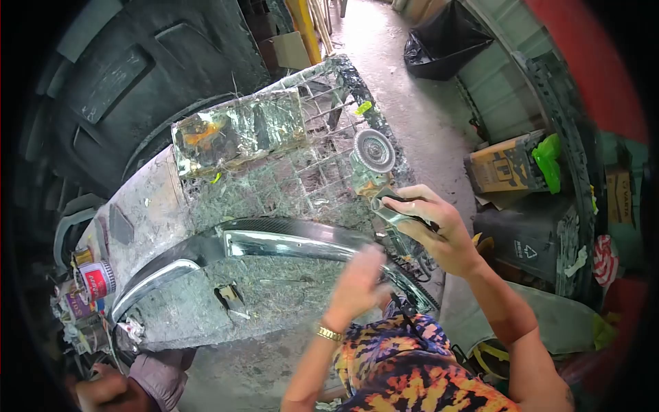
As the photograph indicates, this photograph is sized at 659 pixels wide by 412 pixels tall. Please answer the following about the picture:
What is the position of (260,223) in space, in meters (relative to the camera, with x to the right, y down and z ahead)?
(-0.176, 0.030, 0.462)

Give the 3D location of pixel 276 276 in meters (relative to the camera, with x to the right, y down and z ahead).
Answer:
(-0.148, 0.163, 0.489)

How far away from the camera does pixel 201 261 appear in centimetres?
45.3

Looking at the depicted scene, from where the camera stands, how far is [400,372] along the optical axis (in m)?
0.292

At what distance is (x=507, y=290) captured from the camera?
0.674 feet

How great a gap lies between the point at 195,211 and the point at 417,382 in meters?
0.641

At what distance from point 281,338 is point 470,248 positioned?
1.548m

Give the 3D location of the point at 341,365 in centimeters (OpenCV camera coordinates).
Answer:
(1.7, 49.1, 53.3)

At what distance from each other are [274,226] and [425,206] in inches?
13.32

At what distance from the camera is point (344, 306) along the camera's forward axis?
0.383 metres

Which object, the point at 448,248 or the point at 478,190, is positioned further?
the point at 478,190

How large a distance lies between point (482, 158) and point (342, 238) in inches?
50.10

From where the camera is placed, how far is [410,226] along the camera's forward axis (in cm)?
23.6

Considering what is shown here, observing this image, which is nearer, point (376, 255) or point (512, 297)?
point (512, 297)

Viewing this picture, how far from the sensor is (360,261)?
42.3 centimetres

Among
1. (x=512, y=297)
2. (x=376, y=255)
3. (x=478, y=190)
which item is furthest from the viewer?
(x=478, y=190)

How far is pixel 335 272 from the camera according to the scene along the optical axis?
48.6 cm

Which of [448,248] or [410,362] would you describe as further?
[410,362]

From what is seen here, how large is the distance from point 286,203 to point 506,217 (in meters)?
1.302

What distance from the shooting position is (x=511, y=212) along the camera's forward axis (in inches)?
40.06

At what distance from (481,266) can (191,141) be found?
479 mm

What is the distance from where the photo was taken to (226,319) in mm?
492

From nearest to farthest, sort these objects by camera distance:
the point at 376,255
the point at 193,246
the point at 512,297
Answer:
the point at 512,297 < the point at 376,255 < the point at 193,246
